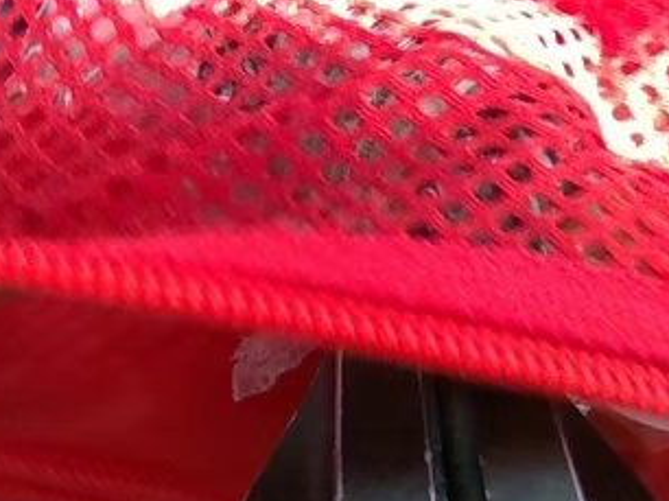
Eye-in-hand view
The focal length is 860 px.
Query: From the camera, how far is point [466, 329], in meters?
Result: Around 0.065 m
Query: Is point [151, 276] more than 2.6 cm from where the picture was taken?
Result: Yes
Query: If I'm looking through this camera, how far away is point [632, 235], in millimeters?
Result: Around 86 mm
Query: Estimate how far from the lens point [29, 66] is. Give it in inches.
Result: Around 4.0 in
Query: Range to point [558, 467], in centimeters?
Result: Around 6.6 cm
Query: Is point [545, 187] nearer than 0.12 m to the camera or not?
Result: Yes
